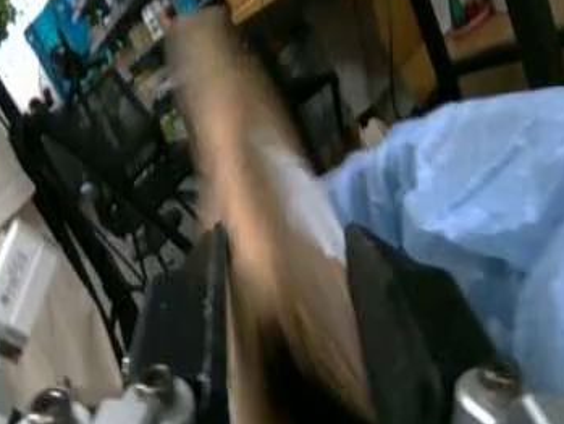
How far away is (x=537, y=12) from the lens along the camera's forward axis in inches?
41.35

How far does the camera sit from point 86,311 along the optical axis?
836mm

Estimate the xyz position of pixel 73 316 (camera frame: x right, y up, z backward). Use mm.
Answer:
(-334, -125, -807)

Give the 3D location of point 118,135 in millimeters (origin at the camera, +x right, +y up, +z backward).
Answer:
(-880, 309, -2783)

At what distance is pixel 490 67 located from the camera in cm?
219.2

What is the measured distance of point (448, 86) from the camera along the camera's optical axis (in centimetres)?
225.1

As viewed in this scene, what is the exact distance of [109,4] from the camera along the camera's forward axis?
3229mm

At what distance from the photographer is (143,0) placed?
2824 mm

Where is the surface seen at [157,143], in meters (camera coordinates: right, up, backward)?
(-0.678, 0.277, -2.827)

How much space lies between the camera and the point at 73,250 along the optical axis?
35.34 inches

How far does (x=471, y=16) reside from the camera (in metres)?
2.755

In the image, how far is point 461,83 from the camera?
2.284 m
